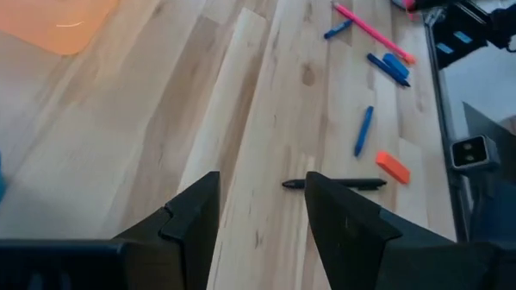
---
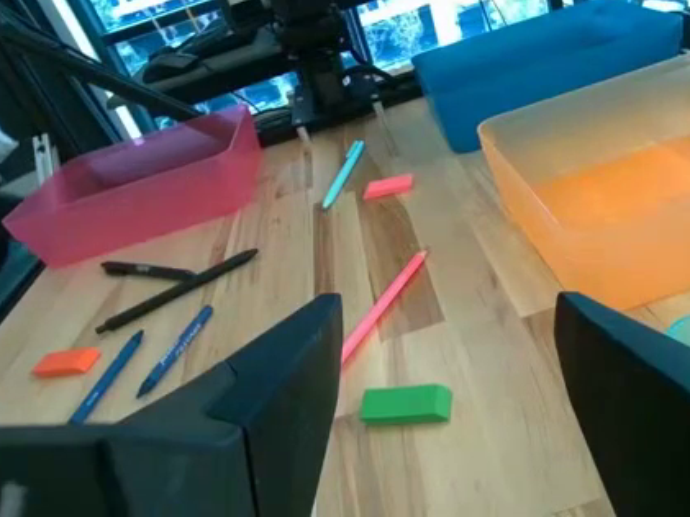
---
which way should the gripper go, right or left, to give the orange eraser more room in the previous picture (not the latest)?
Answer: Left
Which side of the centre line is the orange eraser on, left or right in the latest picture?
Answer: Left
